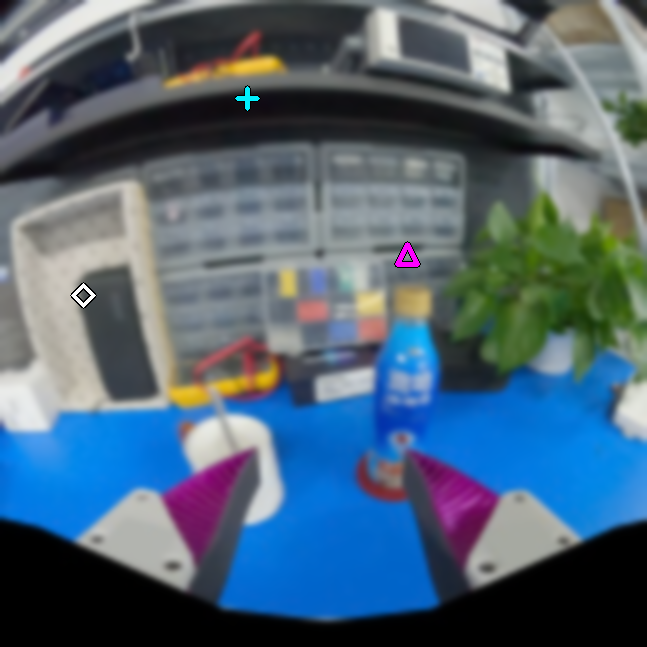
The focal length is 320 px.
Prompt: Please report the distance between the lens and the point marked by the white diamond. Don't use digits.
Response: Fifteen inches.

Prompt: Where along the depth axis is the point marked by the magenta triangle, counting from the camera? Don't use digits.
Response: Twenty-two inches.

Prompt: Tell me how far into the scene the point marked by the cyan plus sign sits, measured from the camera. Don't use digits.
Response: Thirteen inches.

